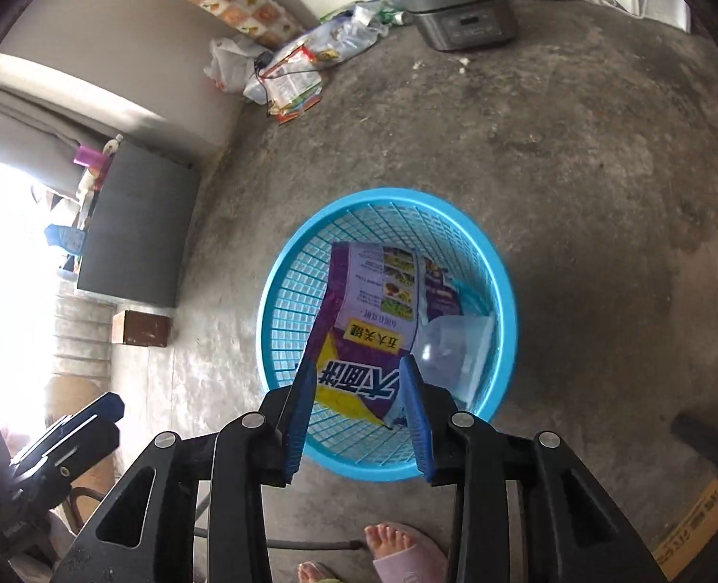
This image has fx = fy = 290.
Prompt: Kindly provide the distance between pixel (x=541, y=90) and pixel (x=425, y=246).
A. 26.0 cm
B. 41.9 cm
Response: B

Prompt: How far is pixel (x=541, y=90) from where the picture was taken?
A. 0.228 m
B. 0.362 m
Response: B

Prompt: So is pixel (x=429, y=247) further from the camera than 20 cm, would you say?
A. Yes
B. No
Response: A

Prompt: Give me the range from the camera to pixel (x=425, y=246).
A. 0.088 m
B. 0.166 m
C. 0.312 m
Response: C

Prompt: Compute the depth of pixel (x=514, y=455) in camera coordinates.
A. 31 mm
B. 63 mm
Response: B

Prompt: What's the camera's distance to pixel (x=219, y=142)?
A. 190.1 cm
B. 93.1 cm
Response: B

